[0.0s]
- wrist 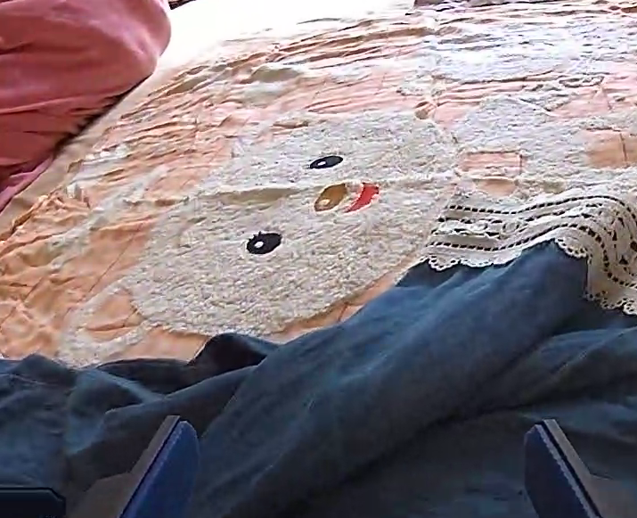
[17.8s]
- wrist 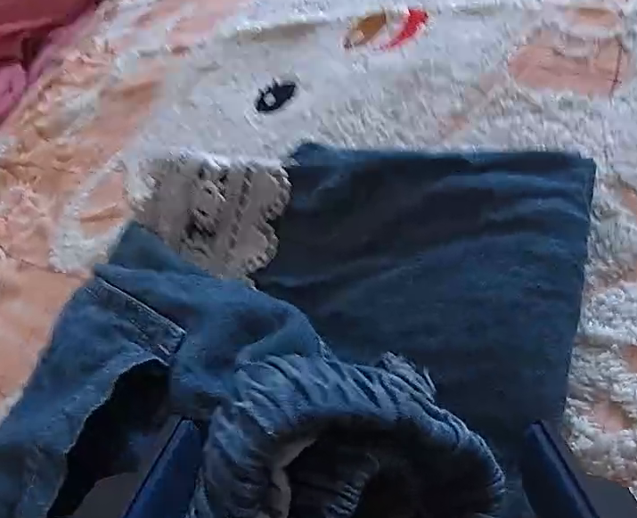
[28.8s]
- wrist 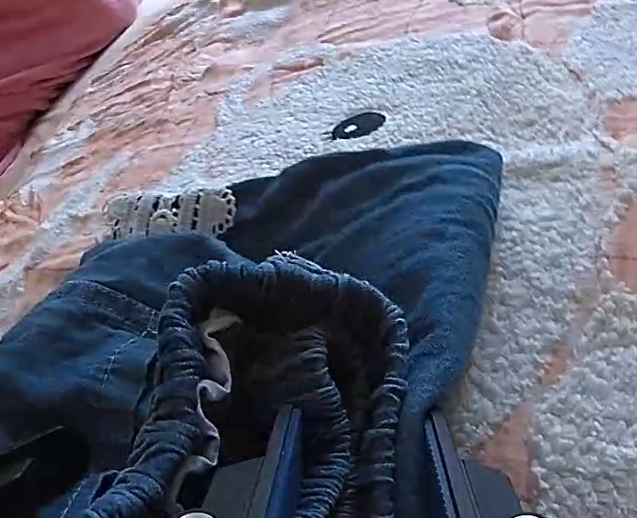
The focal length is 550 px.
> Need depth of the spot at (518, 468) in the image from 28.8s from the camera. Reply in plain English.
Roughly 12.5 centimeters.
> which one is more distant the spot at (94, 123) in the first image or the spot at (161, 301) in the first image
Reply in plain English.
It's the spot at (94, 123) in the first image.
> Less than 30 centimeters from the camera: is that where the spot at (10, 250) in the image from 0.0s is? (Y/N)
N
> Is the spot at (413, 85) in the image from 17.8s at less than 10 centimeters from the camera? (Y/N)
N
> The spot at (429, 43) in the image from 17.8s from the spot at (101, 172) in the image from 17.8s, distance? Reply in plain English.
22.8 centimeters
